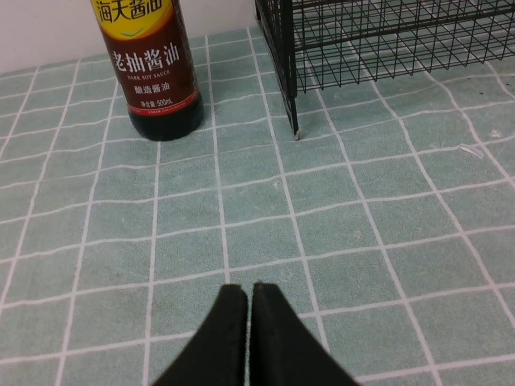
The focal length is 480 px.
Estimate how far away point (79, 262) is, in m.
0.31
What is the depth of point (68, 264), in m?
0.31
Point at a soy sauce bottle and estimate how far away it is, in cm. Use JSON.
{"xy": [141, 23], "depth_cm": 32.8}
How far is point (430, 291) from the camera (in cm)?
26.9
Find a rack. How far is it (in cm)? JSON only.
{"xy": [341, 42], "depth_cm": 47.2}
